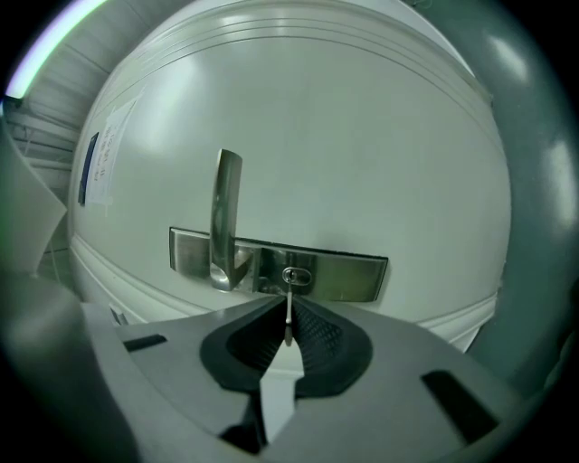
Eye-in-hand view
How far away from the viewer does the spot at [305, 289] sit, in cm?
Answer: Roughly 17 centimetres from the viewpoint.
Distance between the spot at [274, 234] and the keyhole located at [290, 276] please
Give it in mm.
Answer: That's roughly 57 millimetres.
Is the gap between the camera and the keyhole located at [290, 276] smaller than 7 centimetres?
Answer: nope
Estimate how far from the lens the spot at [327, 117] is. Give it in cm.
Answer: Around 16 centimetres.
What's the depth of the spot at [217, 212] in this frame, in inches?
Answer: 4 inches from the camera.
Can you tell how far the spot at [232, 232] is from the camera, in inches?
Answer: About 5 inches.
